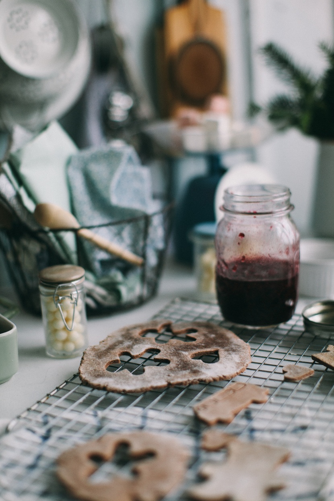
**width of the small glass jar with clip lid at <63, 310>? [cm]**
about 4.1 centimetres

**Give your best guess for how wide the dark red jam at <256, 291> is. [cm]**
about 7.9 centimetres

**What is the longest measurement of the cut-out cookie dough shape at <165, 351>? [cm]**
about 15.3 centimetres

